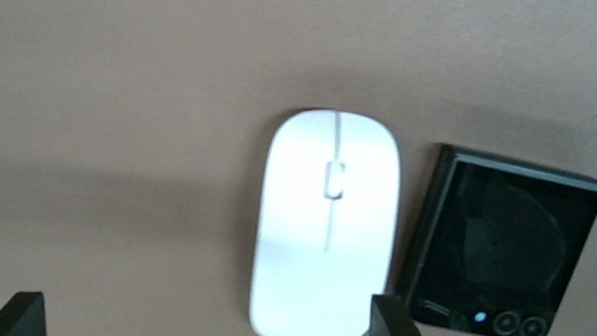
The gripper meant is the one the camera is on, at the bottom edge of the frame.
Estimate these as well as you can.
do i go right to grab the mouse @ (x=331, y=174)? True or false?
True.
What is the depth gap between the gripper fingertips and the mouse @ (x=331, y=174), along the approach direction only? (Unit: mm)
66 mm.
